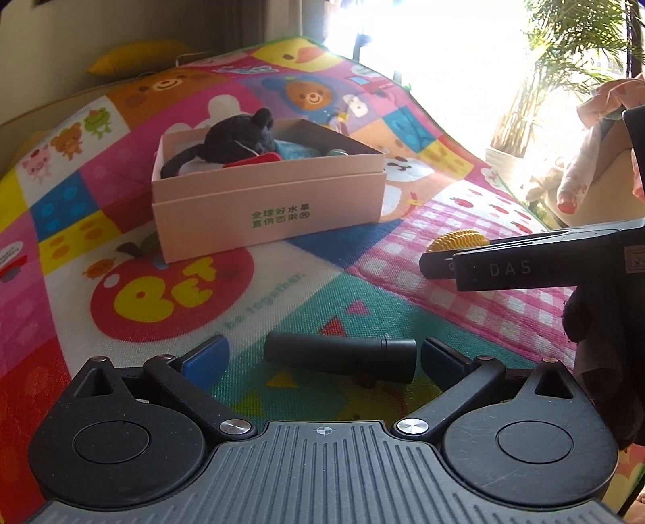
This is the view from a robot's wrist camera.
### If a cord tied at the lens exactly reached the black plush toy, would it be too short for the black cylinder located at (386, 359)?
No

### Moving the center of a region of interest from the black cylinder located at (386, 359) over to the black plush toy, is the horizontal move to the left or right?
Left

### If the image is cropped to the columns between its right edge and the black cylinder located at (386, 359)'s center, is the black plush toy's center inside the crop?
No

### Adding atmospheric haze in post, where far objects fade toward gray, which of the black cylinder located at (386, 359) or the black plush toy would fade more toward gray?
The black plush toy

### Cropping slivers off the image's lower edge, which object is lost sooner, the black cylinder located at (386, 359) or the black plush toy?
The black cylinder

